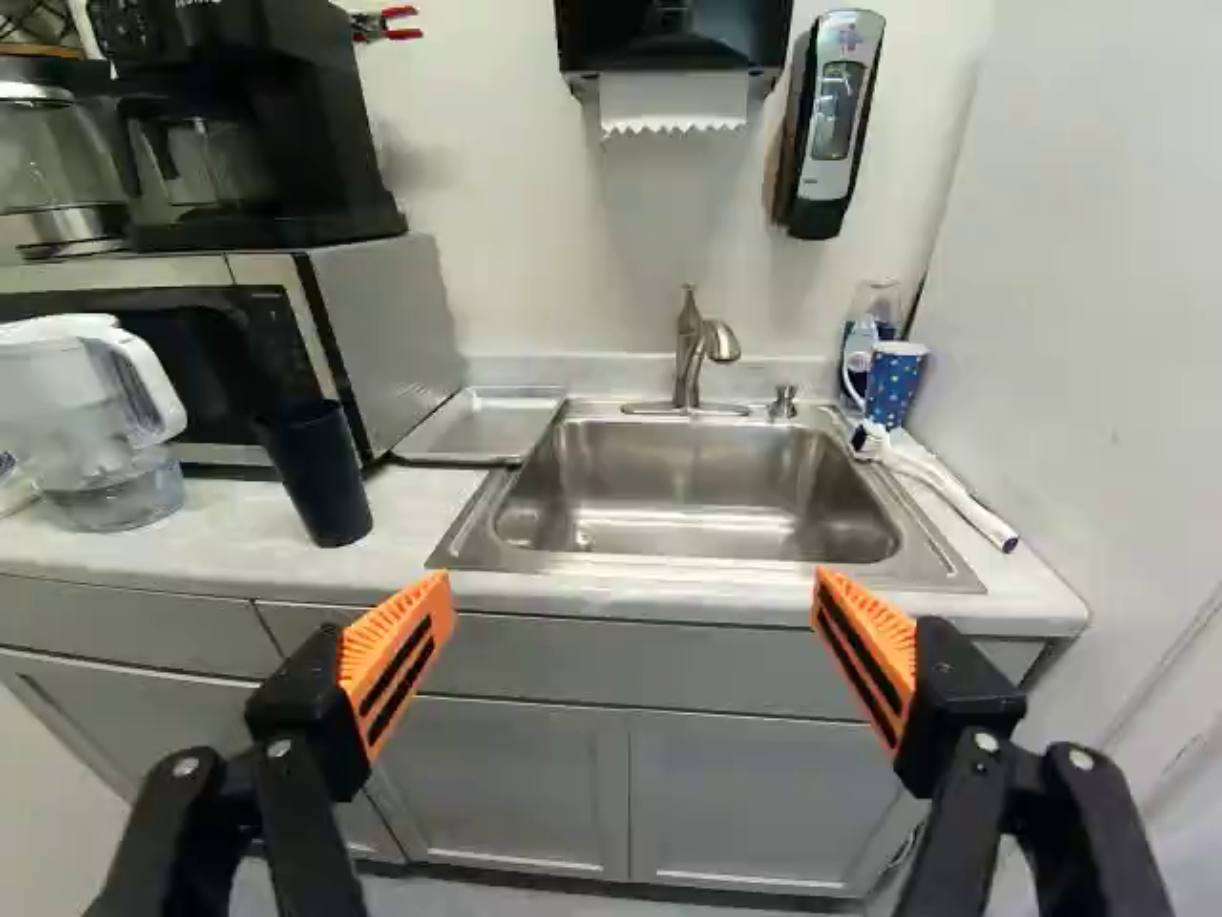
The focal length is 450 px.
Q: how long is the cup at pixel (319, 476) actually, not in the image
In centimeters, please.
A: 16.8 cm
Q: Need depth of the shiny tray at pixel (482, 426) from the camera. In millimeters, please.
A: 786 mm
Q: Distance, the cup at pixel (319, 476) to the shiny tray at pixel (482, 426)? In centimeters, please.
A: 32.8 cm
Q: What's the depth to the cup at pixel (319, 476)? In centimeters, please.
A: 47.9 cm
